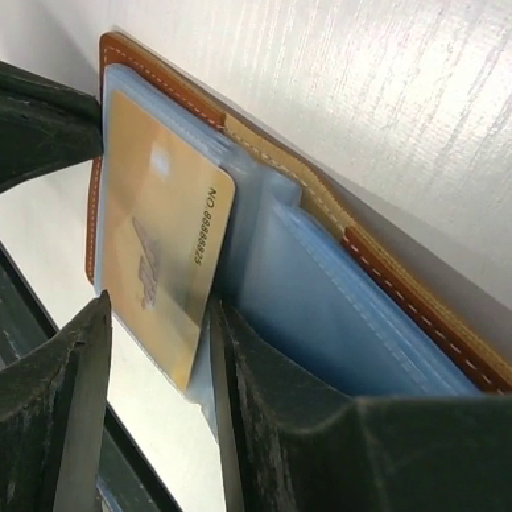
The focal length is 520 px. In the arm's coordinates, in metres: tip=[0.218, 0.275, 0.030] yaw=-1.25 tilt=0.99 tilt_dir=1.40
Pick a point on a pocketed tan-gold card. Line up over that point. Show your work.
Pocketed tan-gold card: pixel (168, 197)
Spot straight below the gripper: (180, 300)
Offset right in the picture ≈ -0.004 m
Offset up in the picture ≈ 0.031 m
Picture right, in the arm's axes = (cos(yaw), sin(yaw)) = (cos(-1.25), sin(-1.25)) = (0.315, -0.949)
Picture up, in the arm's axes = (-sin(yaw), cos(yaw)) = (0.949, 0.315)
Move = offset right × picture right + offset up × picture up = -0.004 × (0.315, -0.949) + 0.031 × (0.949, 0.315) = (0.028, 0.014) m
Goal = tip + move = (0.218, 0.275) + (0.028, 0.014) = (0.246, 0.289) m
Length of the move = √(0.028² + 0.014²) = 0.031 m
Lined up already (within 0.02 m)? 0.031 ≥ 0.02, so no
